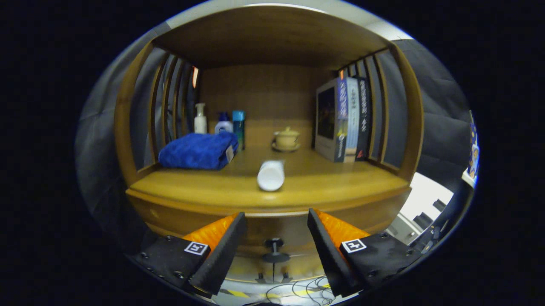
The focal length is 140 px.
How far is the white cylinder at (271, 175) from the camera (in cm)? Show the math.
True span ≈ 3.8 cm
Endpoints: (257, 175), (284, 175)
Span in pixels = 284 - 257 = 27 px
Depth = focal length × true span / span in pixels = 140 × 3.8 / 27 = 19.7 cm
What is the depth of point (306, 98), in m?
0.475
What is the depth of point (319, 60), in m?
0.366
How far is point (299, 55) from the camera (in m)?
0.342
